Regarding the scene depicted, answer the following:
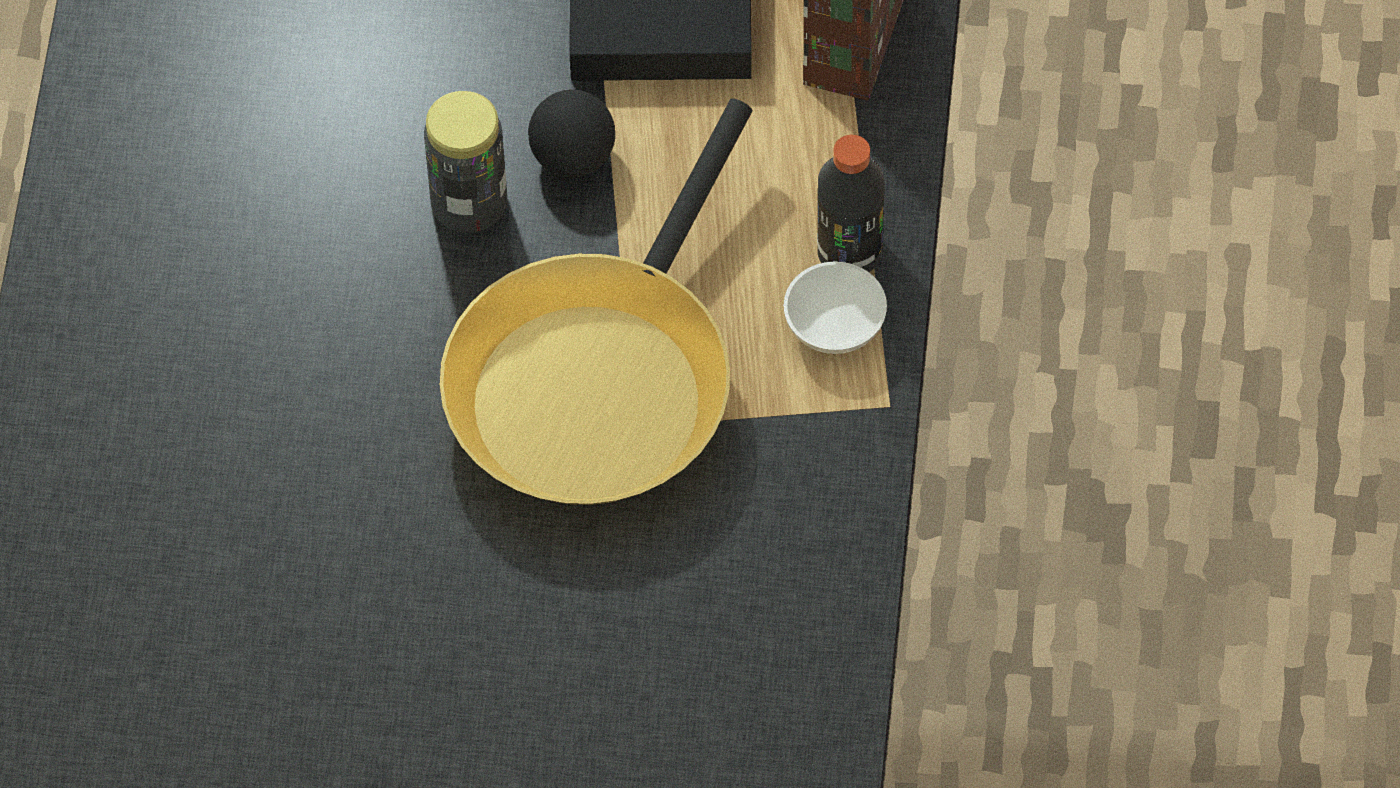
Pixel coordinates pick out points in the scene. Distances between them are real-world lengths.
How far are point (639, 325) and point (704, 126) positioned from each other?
8.20 inches

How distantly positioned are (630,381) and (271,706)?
41.6 centimetres

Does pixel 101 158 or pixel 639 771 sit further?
pixel 101 158

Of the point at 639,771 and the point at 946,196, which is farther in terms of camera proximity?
the point at 946,196

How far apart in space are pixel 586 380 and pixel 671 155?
0.773 ft

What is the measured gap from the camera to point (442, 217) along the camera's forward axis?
16.015 feet

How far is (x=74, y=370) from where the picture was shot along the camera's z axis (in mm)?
4831

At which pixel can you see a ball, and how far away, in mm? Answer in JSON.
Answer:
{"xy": [571, 133], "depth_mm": 4862}

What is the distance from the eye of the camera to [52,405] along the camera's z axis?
4814mm

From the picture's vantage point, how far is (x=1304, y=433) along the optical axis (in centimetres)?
575.5

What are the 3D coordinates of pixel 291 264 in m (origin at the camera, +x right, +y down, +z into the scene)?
(-0.345, -0.109, 4.881)

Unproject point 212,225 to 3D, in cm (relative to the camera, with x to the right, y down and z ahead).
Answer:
(-41.4, -14.3, 490.1)

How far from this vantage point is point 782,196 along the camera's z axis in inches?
193.24

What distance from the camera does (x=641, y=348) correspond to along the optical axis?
4.83m

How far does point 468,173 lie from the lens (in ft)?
15.77

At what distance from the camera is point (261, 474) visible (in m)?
4.78

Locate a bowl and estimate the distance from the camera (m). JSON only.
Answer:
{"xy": [835, 307], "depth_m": 4.847}

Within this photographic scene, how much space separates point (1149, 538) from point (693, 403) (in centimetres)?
101.1
